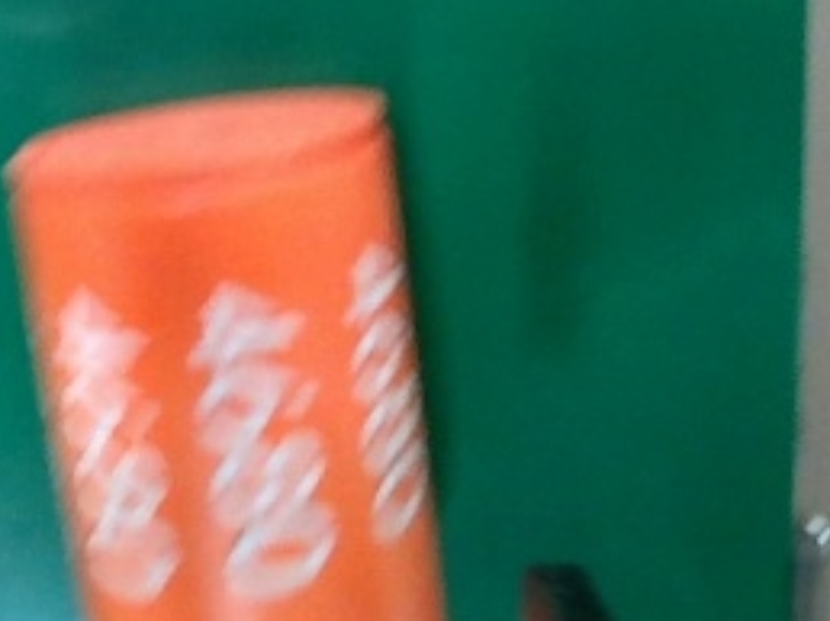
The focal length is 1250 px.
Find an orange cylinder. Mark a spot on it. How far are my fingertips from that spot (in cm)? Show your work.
Where the fingertips would meet: at (173, 600), depth ~ 16.4 cm
Orange cylinder: at (242, 455), depth ~ 14.8 cm
Forward = object depth - fingertip depth = 14.8 - 16.4 = -1.6 cm
Right of the fingertips ~ 0.9 cm
Down from the fingertips ~ -2.3 cm
Total distance = sqrt(forward**2 + right**2 + down**2) = sqrt((-1.6)**2 + 0.9**2 + (-2.3)**2) = 2.9 cm
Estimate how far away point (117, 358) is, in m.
0.149
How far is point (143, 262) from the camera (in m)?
0.145
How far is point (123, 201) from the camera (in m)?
0.145
